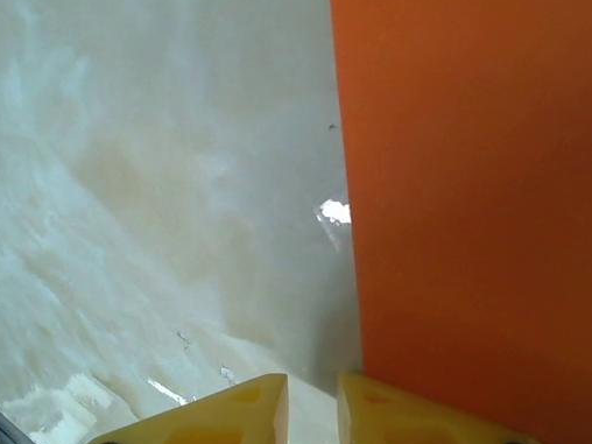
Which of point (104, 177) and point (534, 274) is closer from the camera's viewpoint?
point (534, 274)

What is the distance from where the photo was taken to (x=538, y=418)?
0.223ft

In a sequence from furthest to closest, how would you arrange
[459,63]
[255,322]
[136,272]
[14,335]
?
1. [14,335]
2. [136,272]
3. [255,322]
4. [459,63]

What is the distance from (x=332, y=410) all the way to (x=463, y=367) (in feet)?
0.117

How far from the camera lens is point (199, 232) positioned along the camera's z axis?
10.1cm

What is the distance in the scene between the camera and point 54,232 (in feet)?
0.454

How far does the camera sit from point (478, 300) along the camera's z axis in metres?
0.067

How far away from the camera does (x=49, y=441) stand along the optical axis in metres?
0.212

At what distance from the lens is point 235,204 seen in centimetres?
9.1

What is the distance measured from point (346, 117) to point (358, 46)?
1.0cm

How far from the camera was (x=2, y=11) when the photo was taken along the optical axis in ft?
0.371

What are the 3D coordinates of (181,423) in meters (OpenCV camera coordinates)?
(-0.017, 0.031, 0.070)

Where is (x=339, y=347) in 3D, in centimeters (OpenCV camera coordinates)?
(0.9, 2.5, 8.9)

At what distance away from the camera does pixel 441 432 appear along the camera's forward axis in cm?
6.8

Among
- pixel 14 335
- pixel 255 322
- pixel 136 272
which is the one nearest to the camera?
pixel 255 322

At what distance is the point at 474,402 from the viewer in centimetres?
7.3

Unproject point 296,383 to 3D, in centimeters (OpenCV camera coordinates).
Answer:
(0.0, 3.5, 10.0)

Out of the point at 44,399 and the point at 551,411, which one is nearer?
the point at 551,411

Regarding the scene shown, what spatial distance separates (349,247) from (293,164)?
17 millimetres

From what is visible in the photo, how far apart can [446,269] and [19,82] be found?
11.6 centimetres

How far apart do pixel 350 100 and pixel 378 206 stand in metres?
0.017

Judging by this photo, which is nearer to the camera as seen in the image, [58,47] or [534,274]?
[534,274]

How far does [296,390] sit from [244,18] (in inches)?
2.99
